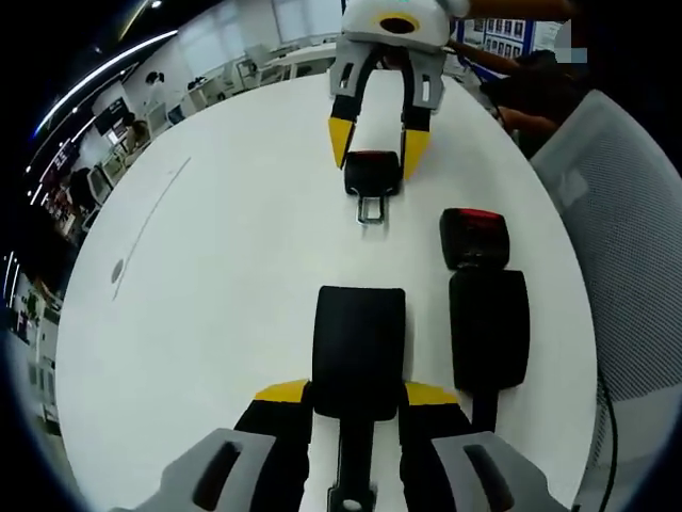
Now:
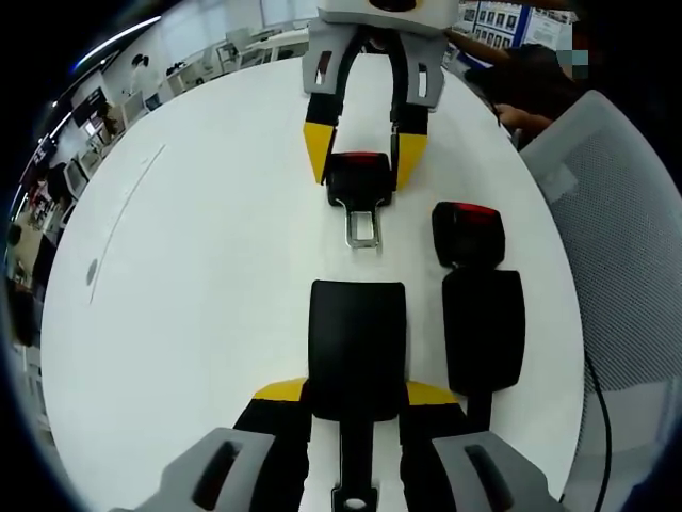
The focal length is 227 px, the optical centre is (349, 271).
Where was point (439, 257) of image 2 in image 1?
[446, 260]
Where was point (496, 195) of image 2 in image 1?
[501, 196]
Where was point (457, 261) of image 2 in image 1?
[463, 262]
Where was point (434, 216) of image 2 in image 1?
[441, 221]
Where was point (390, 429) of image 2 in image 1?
[392, 429]
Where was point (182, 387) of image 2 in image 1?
[193, 381]
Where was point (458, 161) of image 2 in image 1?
[465, 165]
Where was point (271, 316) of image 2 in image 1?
[281, 314]
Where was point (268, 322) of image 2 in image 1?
[278, 320]
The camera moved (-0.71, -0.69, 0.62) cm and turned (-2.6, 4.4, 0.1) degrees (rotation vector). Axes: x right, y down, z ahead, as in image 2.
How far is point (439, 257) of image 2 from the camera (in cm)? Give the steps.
Match in image 1: (446, 260)
Lens distortion: small
Corrected for the turn = (446, 260) rotated by (2.6, -4.4, -0.1) degrees = (426, 250)
Shift in x = 426 - 439 = -13 px
Pixels from centre = 426 - 349 = 77 px
Depth = (focal length * move right - pixels from centre * move ahead) / shift = (227 * (-0.71) - 77 * 0.62) / (-13) = (-161.17 - 47.74) / (-13) = -208.91 / (-13) = 16.1 cm
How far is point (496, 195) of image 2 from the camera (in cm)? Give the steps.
Match in image 1: (501, 196)
Lens distortion: too large to triangulate
Estimated depth: about 18.8 cm
